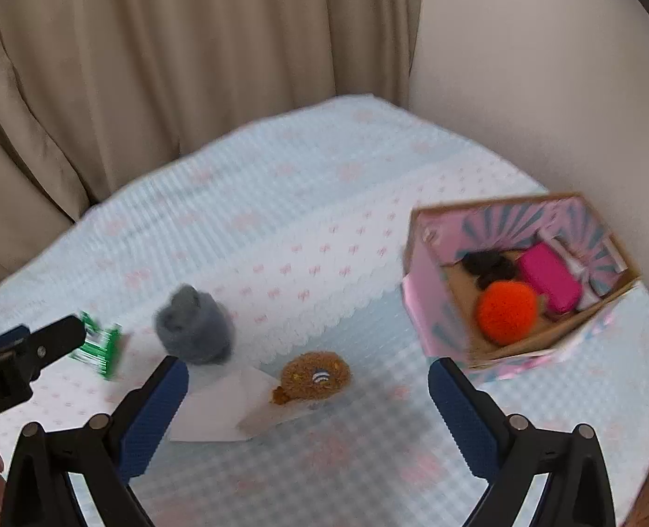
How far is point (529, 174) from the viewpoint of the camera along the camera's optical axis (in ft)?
2.094

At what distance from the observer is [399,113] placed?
0.699m

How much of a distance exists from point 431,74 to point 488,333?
2.780ft

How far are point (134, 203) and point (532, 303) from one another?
0.703 m

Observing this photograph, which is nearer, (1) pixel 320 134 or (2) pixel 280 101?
(1) pixel 320 134

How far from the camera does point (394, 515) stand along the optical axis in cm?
20.1

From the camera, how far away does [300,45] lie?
25.83 inches

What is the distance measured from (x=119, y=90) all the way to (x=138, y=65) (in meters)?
0.081

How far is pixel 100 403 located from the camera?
277mm

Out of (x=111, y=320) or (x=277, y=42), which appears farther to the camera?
(x=277, y=42)

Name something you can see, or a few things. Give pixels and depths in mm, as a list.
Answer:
- orange pom-pom (508, 312): 273 mm
- white block (222, 408): 288 mm

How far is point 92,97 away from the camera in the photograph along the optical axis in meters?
0.419

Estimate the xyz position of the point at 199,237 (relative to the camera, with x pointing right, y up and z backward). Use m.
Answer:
(-0.216, 0.046, -0.465)

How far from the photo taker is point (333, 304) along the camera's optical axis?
37.0 cm

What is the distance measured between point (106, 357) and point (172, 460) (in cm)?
17.1

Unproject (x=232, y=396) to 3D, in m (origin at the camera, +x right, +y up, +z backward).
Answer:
(-0.105, -0.154, -0.297)

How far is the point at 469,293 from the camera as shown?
0.344 metres
